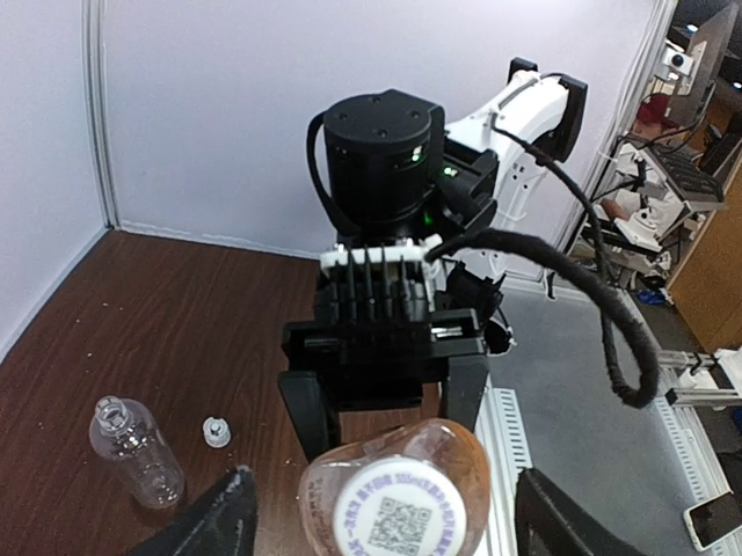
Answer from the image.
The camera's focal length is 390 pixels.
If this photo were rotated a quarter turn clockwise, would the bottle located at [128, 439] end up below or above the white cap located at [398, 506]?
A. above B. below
A
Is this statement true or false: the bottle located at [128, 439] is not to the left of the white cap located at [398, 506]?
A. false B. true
A
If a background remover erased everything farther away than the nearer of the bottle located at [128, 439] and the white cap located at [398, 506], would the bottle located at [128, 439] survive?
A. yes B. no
B
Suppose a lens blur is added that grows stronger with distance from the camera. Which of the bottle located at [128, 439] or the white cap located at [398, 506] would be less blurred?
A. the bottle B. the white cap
B
